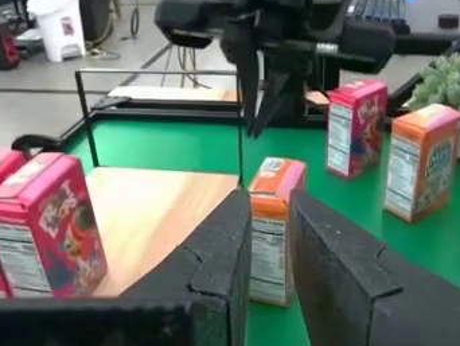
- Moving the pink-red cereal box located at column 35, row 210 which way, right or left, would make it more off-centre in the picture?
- Left.
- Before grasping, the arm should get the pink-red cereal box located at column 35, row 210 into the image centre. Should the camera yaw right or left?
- Left.
